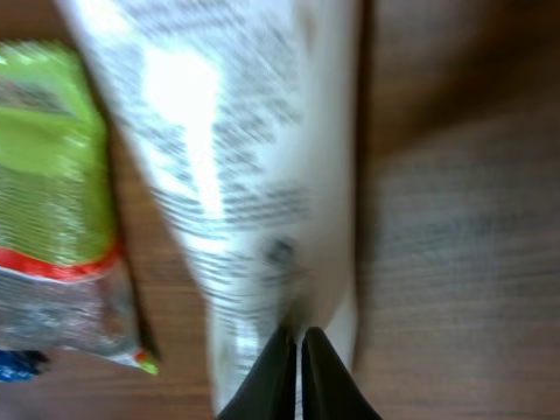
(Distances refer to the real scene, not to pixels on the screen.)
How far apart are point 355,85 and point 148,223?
0.106 metres

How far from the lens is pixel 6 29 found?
0.426 feet

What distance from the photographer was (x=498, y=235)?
0.103 meters

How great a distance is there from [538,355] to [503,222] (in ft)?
0.182

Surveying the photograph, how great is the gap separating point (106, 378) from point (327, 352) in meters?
0.273

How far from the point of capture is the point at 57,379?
33.8cm

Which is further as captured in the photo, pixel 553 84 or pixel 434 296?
pixel 434 296

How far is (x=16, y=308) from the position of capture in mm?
172

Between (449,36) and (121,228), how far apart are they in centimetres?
14.6

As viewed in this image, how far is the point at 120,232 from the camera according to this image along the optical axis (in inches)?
6.77

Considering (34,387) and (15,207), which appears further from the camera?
(34,387)

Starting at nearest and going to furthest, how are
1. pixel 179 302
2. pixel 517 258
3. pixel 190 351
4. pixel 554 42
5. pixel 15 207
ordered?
1. pixel 554 42
2. pixel 517 258
3. pixel 15 207
4. pixel 179 302
5. pixel 190 351

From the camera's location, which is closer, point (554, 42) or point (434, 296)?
point (554, 42)

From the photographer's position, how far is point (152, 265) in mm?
178

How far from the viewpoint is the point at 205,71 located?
0.081 metres

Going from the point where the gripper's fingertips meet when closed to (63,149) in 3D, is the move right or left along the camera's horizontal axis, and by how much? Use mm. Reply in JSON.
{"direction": "left", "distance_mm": 77}

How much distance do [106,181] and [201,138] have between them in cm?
8.0

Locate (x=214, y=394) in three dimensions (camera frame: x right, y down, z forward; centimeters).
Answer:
(-4.0, 11.4, 23.4)

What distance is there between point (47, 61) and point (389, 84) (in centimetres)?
9.8

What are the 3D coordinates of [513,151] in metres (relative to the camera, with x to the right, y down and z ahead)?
(0.057, -0.014, 0.090)

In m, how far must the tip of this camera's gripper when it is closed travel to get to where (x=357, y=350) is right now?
0.072

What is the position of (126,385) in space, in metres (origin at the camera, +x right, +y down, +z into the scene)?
(-0.113, 0.130, 0.283)

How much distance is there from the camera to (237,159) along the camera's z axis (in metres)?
0.087

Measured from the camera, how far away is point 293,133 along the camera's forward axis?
8.7cm

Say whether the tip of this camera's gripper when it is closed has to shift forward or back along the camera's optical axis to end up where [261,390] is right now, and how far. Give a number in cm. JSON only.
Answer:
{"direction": "back", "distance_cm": 3.2}

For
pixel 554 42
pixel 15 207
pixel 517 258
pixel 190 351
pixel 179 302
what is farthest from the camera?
pixel 190 351

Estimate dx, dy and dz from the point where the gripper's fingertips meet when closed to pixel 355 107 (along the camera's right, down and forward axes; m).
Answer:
(0.016, -0.061, 0.004)
